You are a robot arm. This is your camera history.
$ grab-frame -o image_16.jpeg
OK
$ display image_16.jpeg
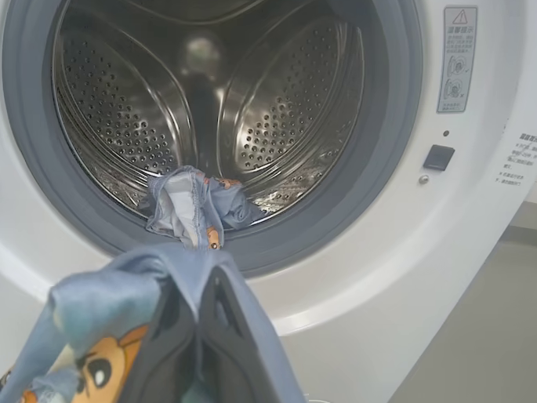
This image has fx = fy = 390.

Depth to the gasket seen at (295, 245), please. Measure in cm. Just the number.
36.4
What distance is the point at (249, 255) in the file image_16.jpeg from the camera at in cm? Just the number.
36.2
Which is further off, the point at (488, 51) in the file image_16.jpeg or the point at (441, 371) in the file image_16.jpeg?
point at (441, 371) in the file image_16.jpeg
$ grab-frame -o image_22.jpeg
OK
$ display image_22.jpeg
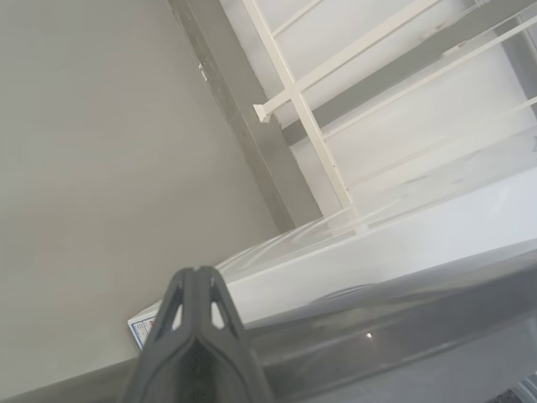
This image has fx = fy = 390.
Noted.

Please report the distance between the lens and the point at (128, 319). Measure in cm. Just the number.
66.4
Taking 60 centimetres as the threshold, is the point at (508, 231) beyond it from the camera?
nope
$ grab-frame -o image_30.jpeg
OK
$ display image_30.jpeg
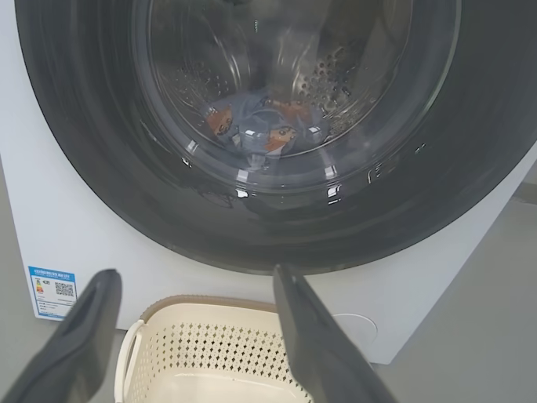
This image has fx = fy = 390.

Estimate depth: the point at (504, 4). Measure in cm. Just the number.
31.9
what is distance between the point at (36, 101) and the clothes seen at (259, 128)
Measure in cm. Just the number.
24.0
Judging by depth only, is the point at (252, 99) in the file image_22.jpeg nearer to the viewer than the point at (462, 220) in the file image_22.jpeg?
nope
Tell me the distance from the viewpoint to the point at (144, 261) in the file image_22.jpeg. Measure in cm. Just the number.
73.5
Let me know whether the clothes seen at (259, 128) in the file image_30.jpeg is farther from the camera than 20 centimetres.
yep
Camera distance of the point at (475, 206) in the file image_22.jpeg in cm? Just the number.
38.9
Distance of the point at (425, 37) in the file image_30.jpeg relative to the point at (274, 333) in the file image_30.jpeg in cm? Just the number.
39.2
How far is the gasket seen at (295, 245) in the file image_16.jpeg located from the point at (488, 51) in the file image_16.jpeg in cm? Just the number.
21.7
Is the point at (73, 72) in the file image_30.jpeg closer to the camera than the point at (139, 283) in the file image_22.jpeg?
yep
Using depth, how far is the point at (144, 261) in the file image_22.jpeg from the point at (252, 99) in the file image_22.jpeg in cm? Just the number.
55.9
